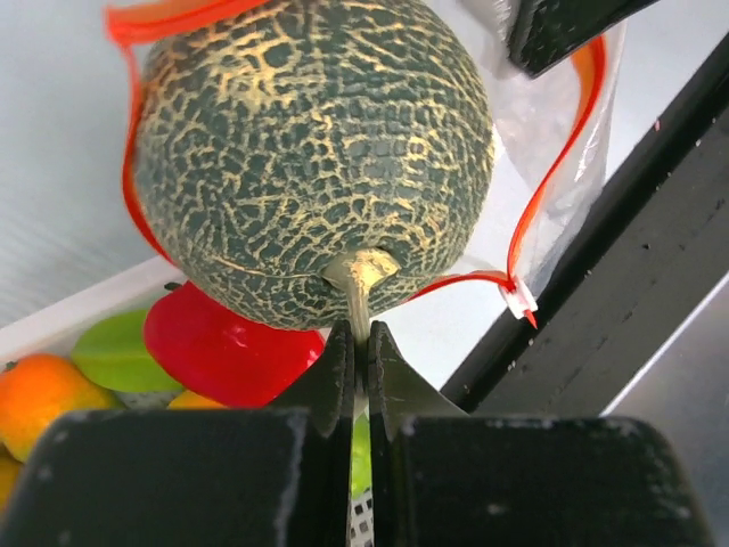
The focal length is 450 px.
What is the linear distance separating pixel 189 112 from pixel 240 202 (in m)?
0.02

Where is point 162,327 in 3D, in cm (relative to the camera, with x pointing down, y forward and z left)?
(2.8, 21.5, 9.7)

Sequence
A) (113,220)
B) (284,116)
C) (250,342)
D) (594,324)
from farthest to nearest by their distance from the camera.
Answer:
(594,324) → (113,220) → (250,342) → (284,116)

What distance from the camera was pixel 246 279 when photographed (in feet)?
0.40

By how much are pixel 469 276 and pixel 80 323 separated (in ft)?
0.87

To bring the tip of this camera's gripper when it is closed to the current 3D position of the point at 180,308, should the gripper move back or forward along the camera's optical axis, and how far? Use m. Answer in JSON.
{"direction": "forward", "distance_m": 0.066}

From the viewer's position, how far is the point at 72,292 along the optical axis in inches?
12.13

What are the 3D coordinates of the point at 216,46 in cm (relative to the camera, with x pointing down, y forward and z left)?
(-5.2, 10.4, 3.4)

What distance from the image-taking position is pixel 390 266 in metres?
0.13

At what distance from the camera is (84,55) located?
268 mm

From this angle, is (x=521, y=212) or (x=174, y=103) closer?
(x=174, y=103)

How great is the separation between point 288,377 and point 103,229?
17.8 centimetres

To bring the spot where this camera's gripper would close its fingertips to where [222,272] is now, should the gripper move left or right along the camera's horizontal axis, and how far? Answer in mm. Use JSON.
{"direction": "left", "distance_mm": 37}

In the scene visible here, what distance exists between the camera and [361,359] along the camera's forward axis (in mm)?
111

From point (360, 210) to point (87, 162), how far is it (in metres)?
0.25

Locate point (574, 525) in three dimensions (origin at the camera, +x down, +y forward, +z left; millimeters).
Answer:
(17, 29, -14)

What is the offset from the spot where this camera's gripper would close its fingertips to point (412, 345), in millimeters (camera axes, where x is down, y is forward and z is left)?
(46, 225, -43)

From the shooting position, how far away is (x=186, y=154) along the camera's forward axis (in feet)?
0.35

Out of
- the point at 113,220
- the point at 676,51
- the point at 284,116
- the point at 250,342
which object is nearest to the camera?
the point at 284,116

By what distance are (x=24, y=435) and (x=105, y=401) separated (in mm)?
44

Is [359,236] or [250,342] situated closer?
[359,236]

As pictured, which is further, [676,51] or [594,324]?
[594,324]

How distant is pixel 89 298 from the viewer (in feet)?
0.71

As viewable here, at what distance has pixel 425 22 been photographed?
11.6 cm

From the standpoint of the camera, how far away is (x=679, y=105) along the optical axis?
35.7 centimetres

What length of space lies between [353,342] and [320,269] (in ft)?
0.07

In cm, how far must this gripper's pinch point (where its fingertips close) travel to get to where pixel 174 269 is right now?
11.7
